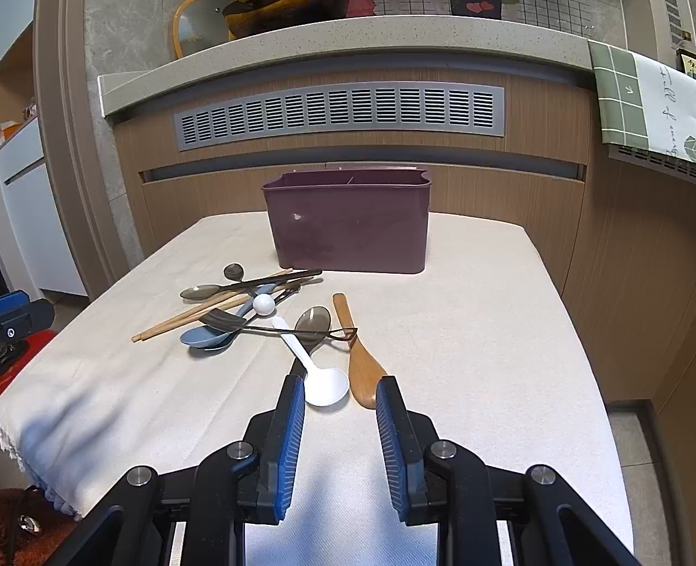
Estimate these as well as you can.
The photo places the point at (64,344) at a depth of 29.7cm.
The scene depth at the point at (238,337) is 30.1cm.
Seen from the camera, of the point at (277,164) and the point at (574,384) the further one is the point at (277,164).
